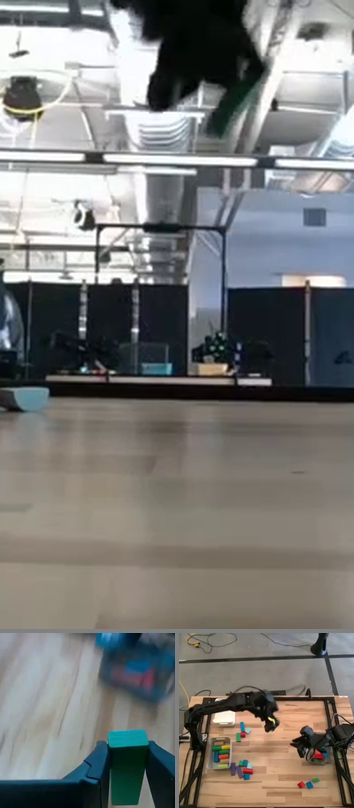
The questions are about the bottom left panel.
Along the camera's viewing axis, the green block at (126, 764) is 9.6 cm out.
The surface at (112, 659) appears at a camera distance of 45.6 cm.
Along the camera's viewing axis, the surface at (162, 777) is 6.6 cm out.
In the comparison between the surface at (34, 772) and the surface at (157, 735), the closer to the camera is the surface at (34, 772).
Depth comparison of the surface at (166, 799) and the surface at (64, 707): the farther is the surface at (64, 707).
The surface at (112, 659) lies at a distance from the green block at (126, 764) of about 41.8 cm.
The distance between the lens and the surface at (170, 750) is 39.3 cm.
